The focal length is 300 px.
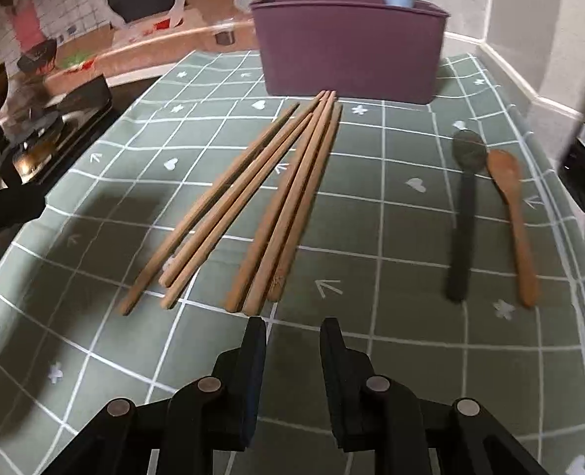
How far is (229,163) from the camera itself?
0.231 meters

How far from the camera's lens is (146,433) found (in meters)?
0.061

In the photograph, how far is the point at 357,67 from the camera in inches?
10.21

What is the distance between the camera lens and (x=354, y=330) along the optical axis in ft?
0.458

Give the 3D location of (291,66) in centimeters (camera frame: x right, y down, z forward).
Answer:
(-0.1, -17.3, 27.3)

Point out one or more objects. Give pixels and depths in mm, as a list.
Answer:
- black spoon (464, 219): 176 mm
- purple utensil box (348, 46): 243 mm
- green checked mat (393, 258): 164 mm
- wooden spoon (512, 219): 167 mm

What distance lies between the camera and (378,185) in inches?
7.98

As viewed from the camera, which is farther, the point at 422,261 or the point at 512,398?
the point at 422,261

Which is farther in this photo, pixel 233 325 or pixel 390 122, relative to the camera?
pixel 390 122

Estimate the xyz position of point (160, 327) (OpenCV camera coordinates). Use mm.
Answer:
(-72, 48, 148)

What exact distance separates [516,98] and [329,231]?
0.252 metres

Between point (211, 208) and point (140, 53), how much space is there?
0.456m

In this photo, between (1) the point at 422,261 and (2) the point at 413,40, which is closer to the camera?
(1) the point at 422,261

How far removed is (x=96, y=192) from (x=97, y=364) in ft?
0.526

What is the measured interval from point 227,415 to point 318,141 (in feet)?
0.684

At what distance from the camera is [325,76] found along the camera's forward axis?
275mm

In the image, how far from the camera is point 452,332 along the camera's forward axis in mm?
132

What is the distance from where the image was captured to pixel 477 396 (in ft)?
0.359
